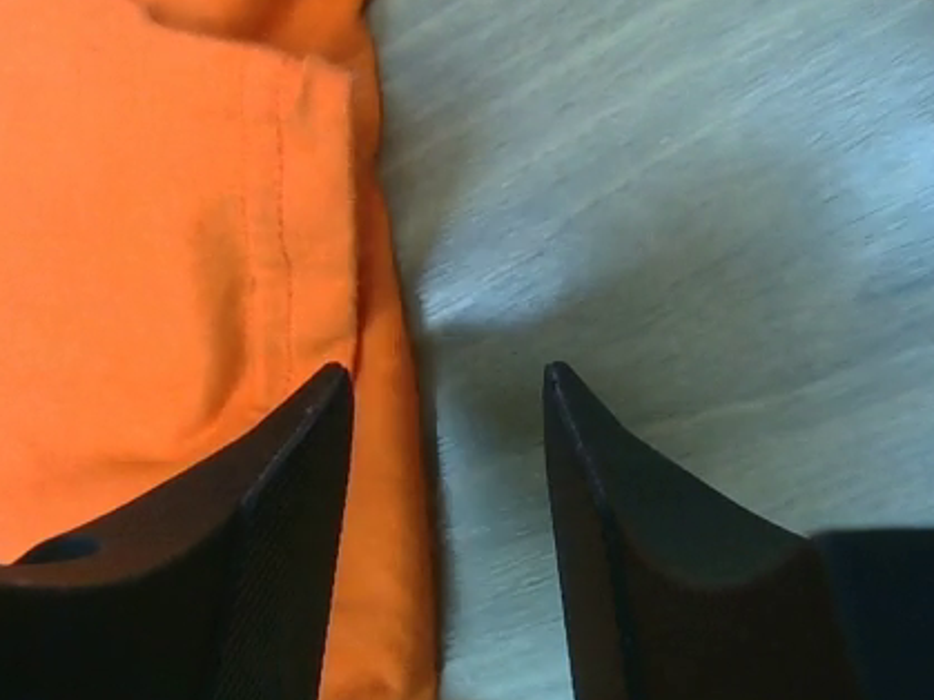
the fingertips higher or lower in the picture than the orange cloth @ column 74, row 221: lower
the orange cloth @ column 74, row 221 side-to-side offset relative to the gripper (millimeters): left 79
